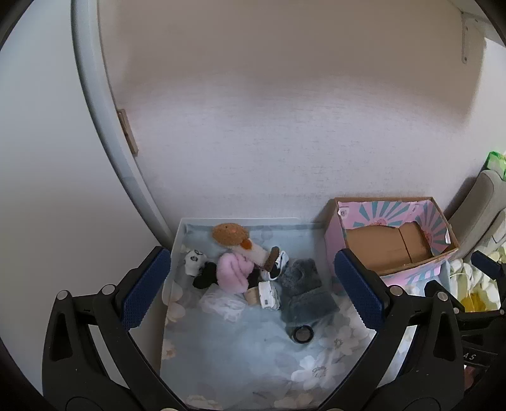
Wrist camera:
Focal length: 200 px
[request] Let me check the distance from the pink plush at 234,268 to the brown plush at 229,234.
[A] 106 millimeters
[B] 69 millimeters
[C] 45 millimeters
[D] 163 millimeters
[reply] B
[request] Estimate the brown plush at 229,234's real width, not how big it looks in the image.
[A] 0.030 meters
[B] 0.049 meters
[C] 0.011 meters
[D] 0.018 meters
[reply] B
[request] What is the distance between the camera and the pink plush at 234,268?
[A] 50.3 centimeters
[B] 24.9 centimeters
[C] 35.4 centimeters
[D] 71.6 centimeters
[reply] C
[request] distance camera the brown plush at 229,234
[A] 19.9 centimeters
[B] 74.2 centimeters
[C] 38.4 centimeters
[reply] C
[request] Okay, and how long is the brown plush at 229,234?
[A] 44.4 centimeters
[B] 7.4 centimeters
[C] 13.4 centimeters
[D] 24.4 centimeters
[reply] B
